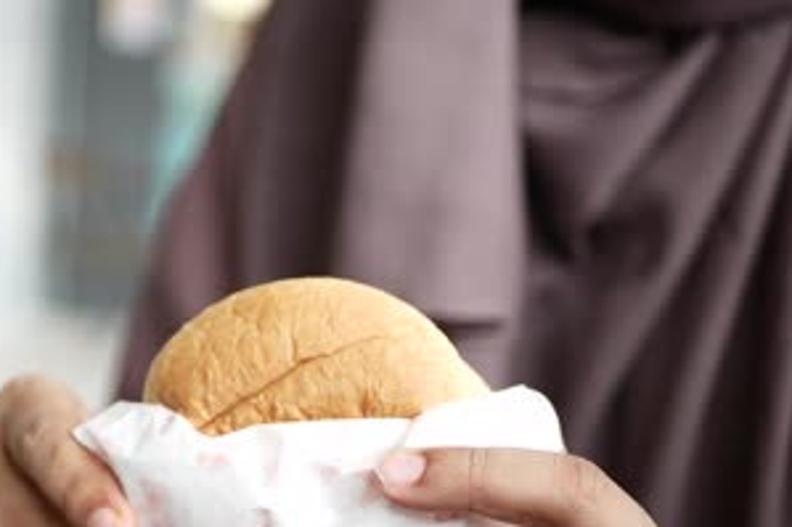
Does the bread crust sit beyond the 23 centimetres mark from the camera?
yes

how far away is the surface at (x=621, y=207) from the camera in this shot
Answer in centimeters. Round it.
76 centimetres

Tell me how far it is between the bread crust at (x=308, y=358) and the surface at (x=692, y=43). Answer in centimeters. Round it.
30 centimetres

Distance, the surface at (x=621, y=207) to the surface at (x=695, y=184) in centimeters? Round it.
4 centimetres

